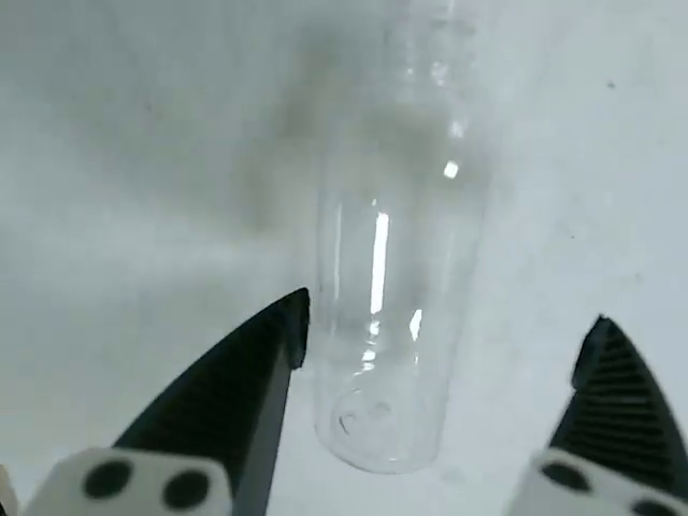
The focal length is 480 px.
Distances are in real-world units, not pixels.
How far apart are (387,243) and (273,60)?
6.0 centimetres

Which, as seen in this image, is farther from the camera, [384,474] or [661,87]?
[384,474]

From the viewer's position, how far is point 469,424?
179 millimetres

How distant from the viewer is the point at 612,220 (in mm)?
153

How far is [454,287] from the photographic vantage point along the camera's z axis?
6.13 inches

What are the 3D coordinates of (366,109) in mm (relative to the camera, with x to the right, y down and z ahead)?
(3, -40, 130)

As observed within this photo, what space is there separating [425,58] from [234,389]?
3.70 inches

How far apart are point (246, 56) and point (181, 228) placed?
0.05 meters

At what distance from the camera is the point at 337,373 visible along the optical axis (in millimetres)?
164

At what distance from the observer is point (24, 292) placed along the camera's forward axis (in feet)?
0.45

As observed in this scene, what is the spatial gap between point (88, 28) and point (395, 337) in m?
0.12

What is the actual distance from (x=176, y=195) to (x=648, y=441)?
0.396 ft

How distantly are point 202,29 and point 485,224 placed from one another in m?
0.09

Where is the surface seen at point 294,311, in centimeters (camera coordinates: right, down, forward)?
(-1.6, 1.4, 12.6)

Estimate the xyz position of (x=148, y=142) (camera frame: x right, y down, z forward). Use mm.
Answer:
(-53, -30, 126)

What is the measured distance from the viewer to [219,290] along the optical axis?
0.14 m

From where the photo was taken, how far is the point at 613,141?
0.469 ft

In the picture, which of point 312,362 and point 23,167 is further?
point 312,362

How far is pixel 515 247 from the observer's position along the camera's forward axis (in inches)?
6.03

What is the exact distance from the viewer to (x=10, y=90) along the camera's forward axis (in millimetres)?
117
